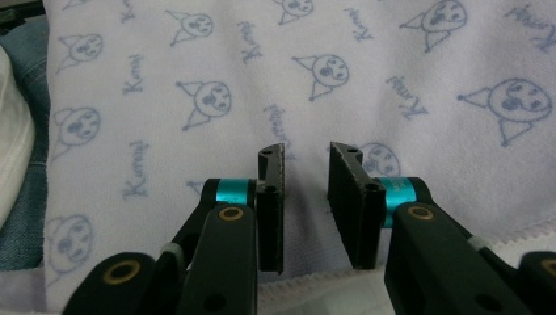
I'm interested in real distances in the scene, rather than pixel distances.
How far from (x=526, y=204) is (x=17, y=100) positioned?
0.34 m

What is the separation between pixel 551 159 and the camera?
0.12m

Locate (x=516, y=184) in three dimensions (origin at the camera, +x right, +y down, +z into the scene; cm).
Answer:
(10.1, 1.2, 12.0)

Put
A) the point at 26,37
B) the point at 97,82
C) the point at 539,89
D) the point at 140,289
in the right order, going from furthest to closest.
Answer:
the point at 26,37 > the point at 97,82 > the point at 539,89 > the point at 140,289

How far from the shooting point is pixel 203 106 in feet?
0.48

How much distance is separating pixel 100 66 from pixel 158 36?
37 millimetres

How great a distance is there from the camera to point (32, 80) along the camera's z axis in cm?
25.9

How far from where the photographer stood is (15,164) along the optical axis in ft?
0.67

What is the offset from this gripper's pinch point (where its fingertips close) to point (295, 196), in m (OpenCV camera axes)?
(-0.001, 0.009, 0.004)

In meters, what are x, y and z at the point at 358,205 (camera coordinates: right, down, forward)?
(0.022, 0.013, 0.077)

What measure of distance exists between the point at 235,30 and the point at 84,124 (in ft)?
0.32

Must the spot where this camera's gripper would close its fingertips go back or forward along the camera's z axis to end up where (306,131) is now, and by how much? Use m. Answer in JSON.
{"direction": "forward", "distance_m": 0.031}

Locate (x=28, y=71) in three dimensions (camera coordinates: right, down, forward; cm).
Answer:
(-23.1, -7.9, 26.2)

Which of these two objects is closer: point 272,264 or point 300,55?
point 272,264

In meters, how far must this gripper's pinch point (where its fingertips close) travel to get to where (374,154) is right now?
0.04

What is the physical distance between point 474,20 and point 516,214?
112 mm

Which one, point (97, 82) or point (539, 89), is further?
point (97, 82)

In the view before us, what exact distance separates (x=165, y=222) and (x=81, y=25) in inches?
5.56

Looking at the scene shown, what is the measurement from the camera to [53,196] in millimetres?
135

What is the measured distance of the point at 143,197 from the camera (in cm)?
12.9

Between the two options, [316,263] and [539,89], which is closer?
[316,263]

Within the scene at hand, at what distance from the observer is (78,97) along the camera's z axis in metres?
0.15

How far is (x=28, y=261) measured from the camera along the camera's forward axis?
188 millimetres

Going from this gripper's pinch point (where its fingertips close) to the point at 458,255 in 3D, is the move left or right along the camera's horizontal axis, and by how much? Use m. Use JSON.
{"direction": "right", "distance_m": 0.027}

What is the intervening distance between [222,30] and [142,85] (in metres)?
0.06

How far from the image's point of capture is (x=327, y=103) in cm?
14.7

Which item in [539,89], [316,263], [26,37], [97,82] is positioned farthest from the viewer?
[26,37]
